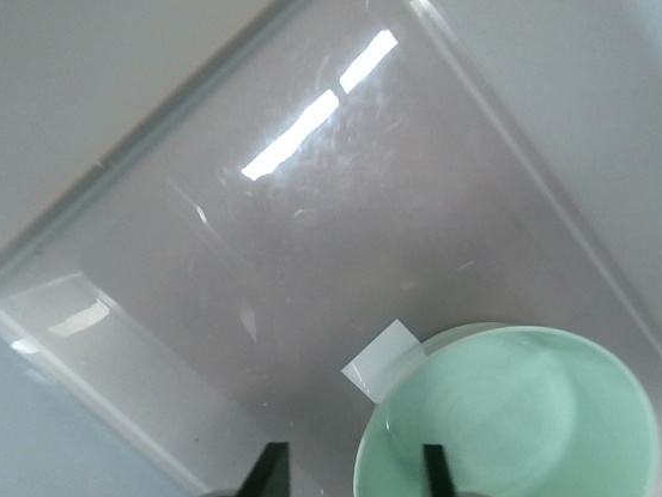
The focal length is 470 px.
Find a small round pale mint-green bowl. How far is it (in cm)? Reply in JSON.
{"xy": [541, 419], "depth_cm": 22.4}
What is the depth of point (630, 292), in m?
0.217
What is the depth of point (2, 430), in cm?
20.4
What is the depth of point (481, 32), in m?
0.184
